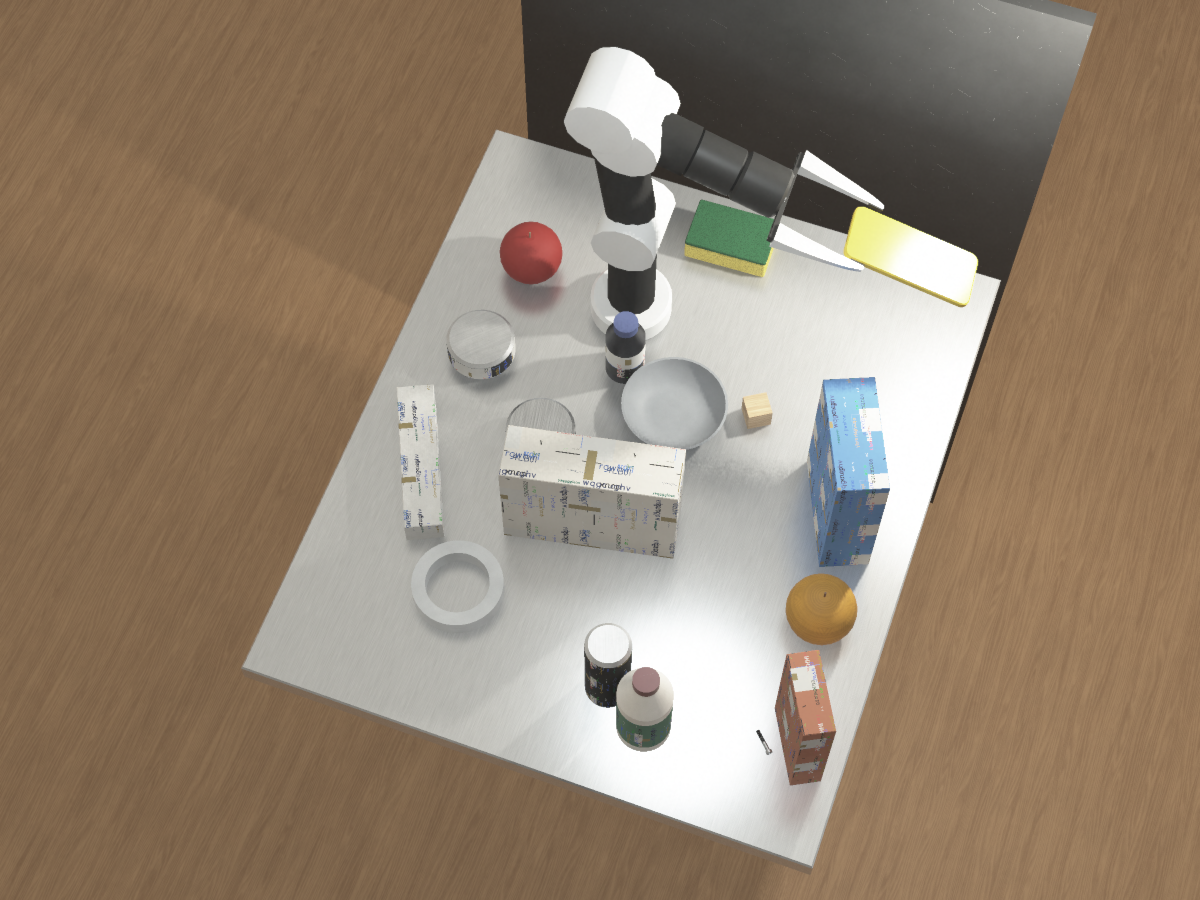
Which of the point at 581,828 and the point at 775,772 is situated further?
the point at 581,828

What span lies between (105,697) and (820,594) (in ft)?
4.790

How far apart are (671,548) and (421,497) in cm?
30.4

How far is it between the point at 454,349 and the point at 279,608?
1.272ft

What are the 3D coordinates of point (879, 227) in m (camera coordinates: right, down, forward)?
(0.314, -0.250, 2.280)

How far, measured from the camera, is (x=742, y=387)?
2.529 m

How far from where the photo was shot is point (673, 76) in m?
2.696

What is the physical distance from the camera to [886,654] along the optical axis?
131.29 inches

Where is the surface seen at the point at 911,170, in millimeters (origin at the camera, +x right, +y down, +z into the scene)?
(412, -370, 2690)

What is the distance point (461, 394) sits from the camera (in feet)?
8.282

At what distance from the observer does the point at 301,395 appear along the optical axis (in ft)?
11.668

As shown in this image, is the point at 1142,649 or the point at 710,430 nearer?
the point at 710,430

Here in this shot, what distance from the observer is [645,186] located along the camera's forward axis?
91.24 inches

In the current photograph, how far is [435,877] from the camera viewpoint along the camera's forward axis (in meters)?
3.164

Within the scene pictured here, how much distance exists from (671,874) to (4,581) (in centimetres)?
121.2

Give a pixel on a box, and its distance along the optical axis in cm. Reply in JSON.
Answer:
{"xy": [420, 462], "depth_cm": 244.0}

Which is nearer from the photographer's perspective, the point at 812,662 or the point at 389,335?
the point at 812,662

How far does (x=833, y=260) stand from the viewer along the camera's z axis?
2242 mm
